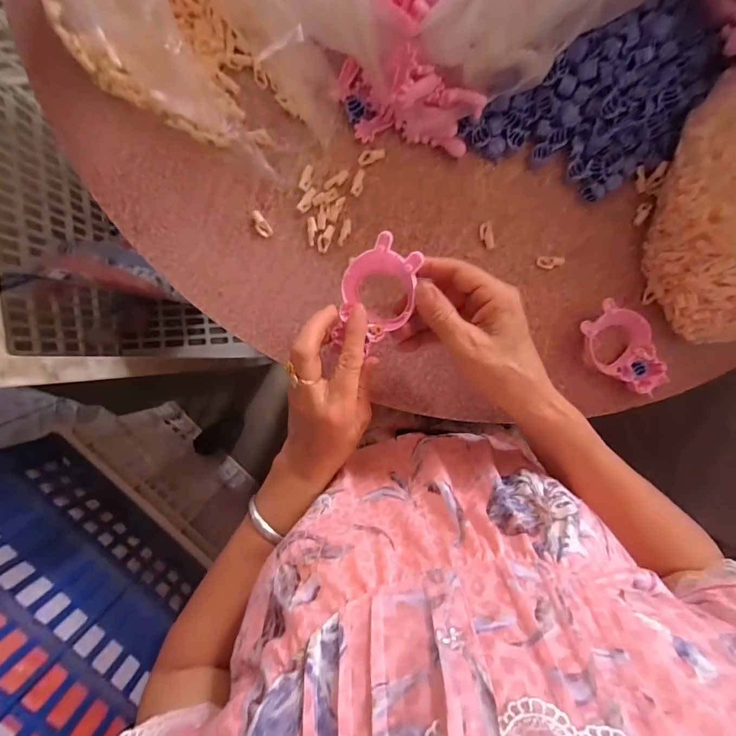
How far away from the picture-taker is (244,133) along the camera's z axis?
0.338m

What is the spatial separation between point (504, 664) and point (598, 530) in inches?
5.41

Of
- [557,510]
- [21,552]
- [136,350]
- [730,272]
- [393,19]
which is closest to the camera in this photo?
[557,510]

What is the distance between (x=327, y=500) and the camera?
1.038 ft

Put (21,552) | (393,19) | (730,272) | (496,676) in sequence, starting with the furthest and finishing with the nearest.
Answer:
(21,552) > (730,272) > (393,19) > (496,676)

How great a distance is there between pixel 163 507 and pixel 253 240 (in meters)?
0.605

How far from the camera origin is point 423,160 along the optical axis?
360mm

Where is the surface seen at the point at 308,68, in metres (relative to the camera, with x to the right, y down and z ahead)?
(-0.052, -0.261, 0.331)

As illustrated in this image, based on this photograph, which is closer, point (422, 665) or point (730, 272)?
point (422, 665)

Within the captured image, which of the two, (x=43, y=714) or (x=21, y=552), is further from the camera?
(x=21, y=552)

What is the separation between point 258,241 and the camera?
35.3cm

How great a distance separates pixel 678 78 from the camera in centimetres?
34.4

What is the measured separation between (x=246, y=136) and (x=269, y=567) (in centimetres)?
35.7

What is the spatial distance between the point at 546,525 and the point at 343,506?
152mm

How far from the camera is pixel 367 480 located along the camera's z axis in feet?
1.079

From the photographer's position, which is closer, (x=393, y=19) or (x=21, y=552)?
(x=393, y=19)

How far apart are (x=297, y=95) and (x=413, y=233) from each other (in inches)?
6.24

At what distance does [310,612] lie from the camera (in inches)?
8.54

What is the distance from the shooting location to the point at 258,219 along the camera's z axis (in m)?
0.347

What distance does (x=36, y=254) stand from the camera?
0.798 m

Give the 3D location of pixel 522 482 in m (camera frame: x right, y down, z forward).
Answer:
(0.112, 0.083, 0.276)

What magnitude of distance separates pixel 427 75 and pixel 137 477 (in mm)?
793

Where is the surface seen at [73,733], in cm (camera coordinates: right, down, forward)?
(-30.1, 37.4, 38.9)
